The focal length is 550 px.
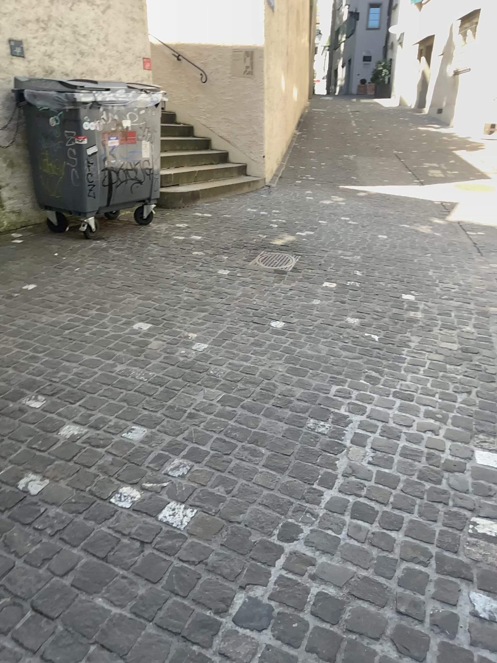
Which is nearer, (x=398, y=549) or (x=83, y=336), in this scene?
(x=398, y=549)

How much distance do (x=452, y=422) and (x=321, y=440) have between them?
649mm

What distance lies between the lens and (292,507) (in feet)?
6.35

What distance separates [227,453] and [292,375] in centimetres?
74

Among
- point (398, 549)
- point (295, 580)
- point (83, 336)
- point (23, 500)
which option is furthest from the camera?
point (83, 336)

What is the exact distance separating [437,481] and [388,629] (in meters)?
0.72

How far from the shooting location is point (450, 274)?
476 centimetres

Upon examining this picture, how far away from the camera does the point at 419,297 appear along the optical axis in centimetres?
412

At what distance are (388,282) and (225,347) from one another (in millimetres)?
1878

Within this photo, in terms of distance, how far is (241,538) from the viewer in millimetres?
1788

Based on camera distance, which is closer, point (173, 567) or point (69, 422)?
point (173, 567)

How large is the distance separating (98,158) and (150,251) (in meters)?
0.95

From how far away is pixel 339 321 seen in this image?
3555mm

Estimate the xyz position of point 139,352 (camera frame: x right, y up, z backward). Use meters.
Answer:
(-0.59, -0.12, -2.96)

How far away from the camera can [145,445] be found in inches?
87.0

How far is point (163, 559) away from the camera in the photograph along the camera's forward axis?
1688 mm

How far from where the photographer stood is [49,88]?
14.8 feet

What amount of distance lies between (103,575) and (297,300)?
8.32ft

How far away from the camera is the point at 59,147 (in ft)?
15.3

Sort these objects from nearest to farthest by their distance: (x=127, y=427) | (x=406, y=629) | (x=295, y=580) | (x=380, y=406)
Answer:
(x=406, y=629) → (x=295, y=580) → (x=127, y=427) → (x=380, y=406)

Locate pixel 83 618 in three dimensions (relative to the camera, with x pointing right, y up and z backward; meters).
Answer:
(-0.45, -0.78, -1.50)

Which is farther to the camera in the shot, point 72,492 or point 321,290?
point 321,290

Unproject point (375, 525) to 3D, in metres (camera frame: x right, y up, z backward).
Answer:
(0.43, -0.66, -1.87)
